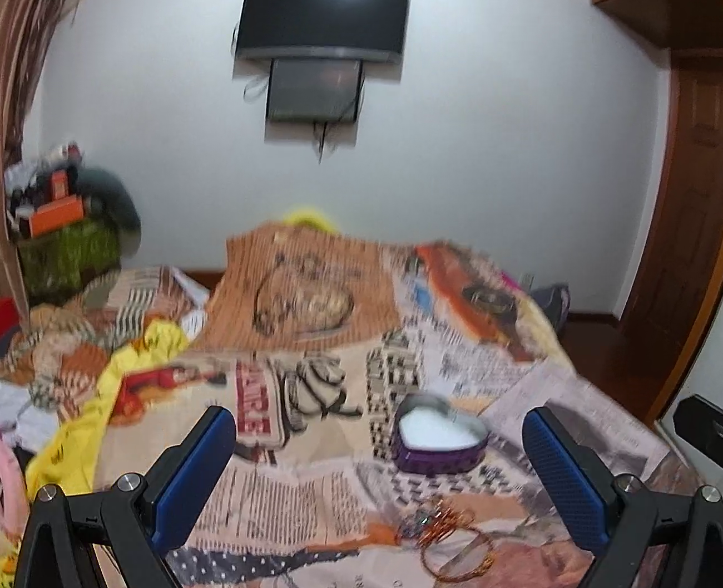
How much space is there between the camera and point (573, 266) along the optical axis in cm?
177.0

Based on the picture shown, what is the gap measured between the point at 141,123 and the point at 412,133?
1322 mm

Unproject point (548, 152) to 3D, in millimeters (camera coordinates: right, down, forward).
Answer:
(950, -748, 1472)

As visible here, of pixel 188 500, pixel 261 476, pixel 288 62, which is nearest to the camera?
pixel 188 500

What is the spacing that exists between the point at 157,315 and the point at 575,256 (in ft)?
6.812

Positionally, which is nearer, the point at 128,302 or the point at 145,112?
the point at 128,302

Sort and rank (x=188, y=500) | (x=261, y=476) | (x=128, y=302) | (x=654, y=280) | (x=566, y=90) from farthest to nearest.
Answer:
(x=654, y=280), (x=566, y=90), (x=128, y=302), (x=261, y=476), (x=188, y=500)

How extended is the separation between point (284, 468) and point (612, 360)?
2010 millimetres

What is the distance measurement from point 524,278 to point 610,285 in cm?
73.5

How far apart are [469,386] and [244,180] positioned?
4.588ft

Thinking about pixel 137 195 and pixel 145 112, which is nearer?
pixel 145 112

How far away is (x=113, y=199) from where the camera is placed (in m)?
1.249

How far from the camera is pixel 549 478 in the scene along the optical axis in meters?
0.080

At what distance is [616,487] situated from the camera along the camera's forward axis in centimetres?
5.6

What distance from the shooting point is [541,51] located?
123.4 centimetres

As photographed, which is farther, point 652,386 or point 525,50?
point 652,386

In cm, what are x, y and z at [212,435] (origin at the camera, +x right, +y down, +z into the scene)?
(-4.6, 4.2, 9.1)

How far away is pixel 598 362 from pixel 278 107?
2.058 metres

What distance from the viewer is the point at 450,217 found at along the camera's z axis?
1610 millimetres

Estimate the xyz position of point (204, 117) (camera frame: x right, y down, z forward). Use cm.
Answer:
(-73.0, -81.7, 131.0)

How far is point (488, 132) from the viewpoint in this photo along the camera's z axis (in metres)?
1.430

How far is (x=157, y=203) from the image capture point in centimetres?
144.5

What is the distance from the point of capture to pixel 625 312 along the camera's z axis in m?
1.810
